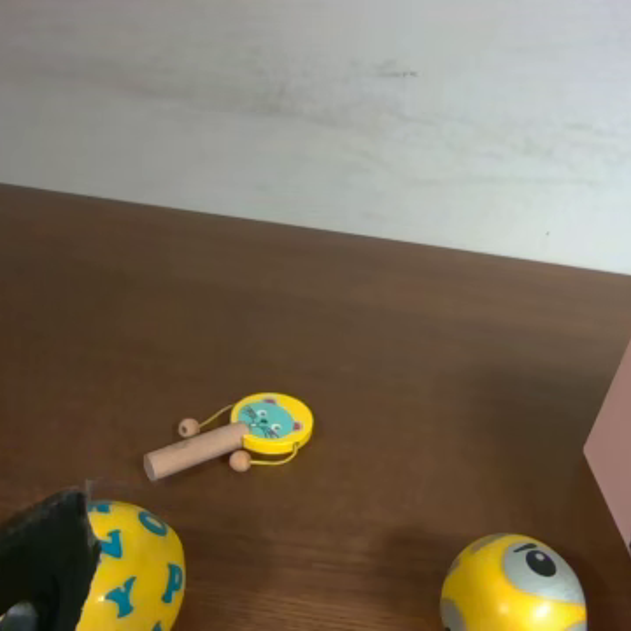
**To widen the gap between the yellow one-eyed egg near x=510, y=588 and the wooden handle by moving only the yellow one-eyed egg near x=510, y=588, should it be shoved left or right in the image?
(A) left
(B) right**
B

**Would tapping the yellow one-eyed egg near x=510, y=588 from the left move it closer to the middle of the image?
(A) no
(B) yes**
A

**For someone standing in front of the camera and facing it, is the wooden handle to their left or right?
(A) right
(B) left**
A

